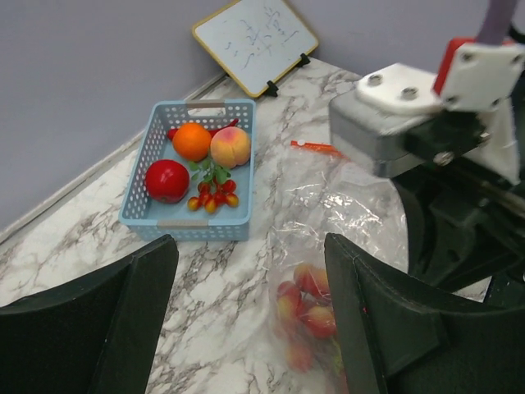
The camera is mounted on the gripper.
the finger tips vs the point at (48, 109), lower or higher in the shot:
lower
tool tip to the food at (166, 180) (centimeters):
44
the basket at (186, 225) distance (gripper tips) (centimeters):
36
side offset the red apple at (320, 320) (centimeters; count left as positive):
-7
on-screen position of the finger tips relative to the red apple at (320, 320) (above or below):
above
